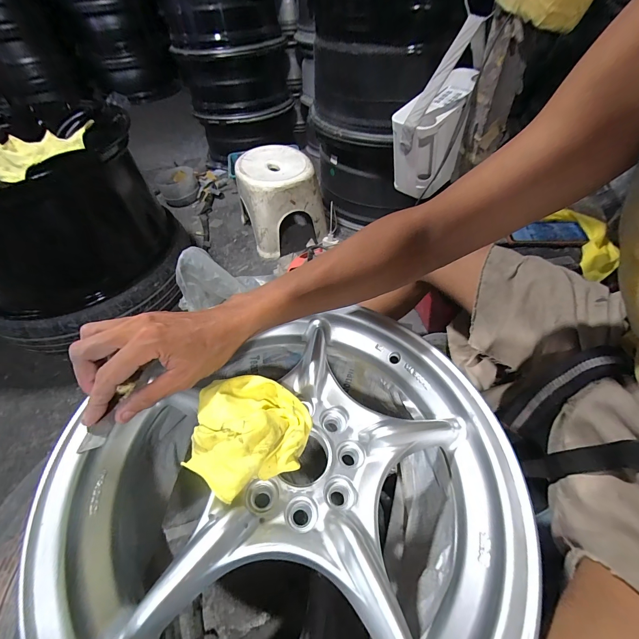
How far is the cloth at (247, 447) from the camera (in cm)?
28.4
